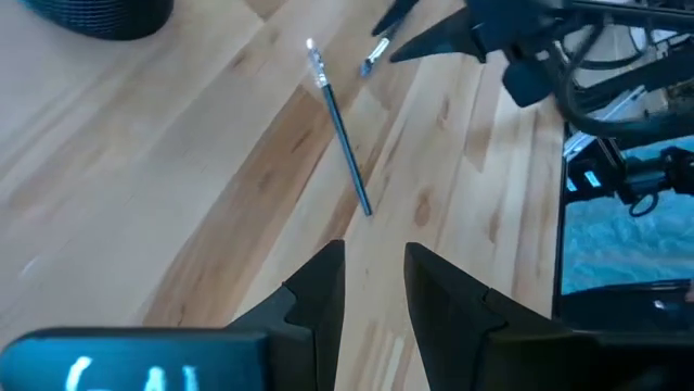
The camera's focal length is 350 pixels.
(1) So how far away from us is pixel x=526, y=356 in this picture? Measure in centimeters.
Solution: Approx. 4.9 centimeters.
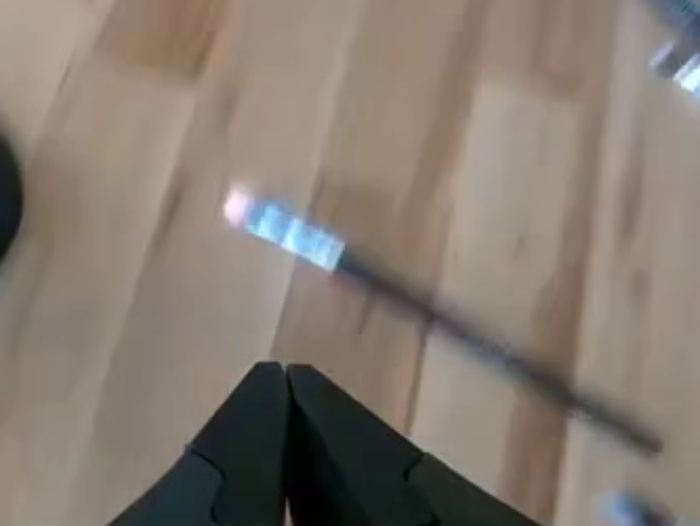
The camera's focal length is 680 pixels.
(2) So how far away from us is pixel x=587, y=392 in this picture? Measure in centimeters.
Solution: Approx. 21.0 centimeters.
